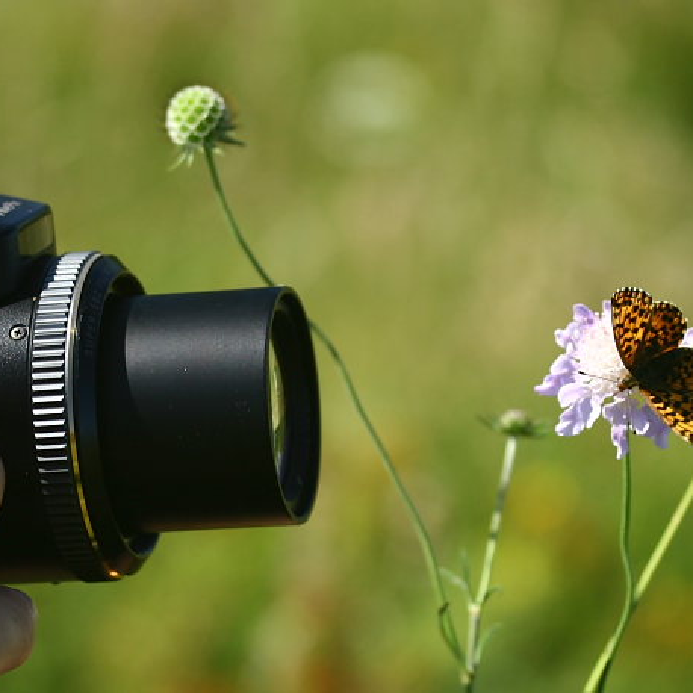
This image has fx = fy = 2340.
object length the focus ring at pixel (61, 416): 7 cm.
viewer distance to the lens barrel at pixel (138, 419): 54 cm.
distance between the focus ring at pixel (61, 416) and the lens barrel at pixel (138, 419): 2 cm.
